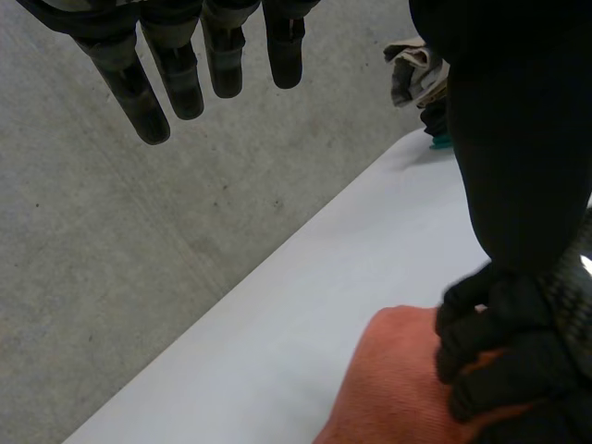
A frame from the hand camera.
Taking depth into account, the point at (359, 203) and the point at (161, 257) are 38.4 centimetres apart.
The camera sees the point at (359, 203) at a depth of 71.0 centimetres.
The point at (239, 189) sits 73.5 centimetres from the camera.
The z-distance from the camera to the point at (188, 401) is 45.1 centimetres.
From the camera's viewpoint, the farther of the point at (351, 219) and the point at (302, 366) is the point at (351, 219).
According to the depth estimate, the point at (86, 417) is 58.3 centimetres from the camera.
